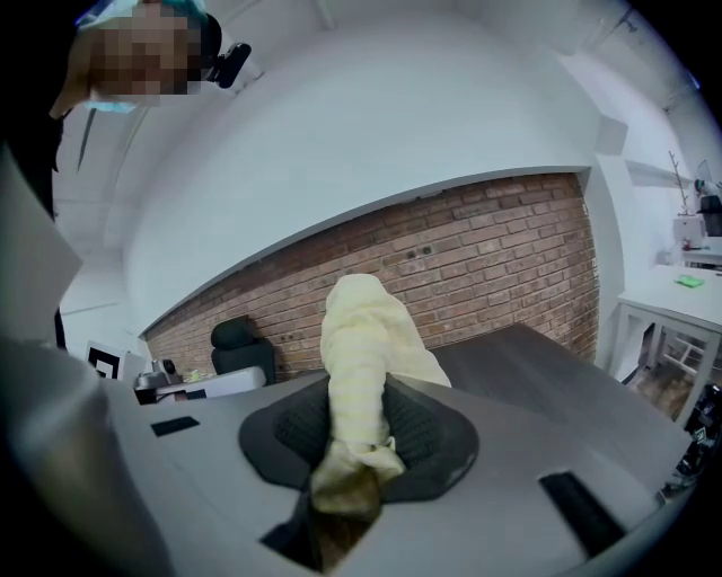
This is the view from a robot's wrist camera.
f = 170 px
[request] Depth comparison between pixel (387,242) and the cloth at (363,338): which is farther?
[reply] Pixel (387,242).
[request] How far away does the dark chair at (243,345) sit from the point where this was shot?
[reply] 33.3 in.
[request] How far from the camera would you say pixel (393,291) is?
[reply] 29.1 in.
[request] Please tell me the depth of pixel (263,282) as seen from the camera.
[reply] 34.5 in.
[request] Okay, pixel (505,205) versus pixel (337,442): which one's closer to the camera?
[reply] Pixel (337,442).
